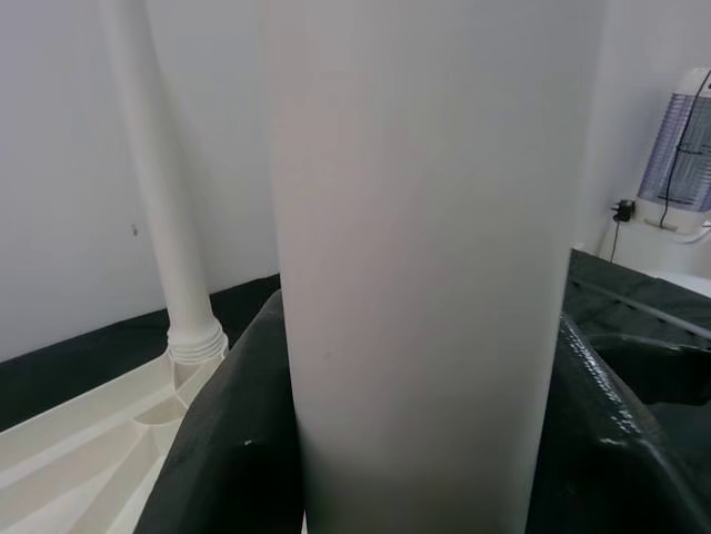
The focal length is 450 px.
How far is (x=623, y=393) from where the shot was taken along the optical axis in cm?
6.1

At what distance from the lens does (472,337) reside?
0.056 m

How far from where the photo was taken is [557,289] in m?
0.059

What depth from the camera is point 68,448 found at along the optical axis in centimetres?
37.3

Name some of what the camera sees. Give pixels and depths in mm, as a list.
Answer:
- bug-zapper lamp (680,150): 1000 mm

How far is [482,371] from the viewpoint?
56mm

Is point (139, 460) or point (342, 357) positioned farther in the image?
point (139, 460)

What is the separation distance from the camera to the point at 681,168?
1.012 m

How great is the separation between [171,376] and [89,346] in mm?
132

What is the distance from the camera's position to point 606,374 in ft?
0.207

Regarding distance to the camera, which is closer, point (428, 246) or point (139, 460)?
point (428, 246)

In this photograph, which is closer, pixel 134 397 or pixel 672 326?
pixel 134 397

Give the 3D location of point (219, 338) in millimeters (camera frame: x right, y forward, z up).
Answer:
(-145, 449, -75)

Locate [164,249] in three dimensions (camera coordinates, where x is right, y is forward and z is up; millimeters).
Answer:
(-178, 402, 12)

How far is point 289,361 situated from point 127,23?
37.5 cm

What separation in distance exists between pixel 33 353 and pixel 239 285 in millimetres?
232

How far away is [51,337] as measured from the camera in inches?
18.46
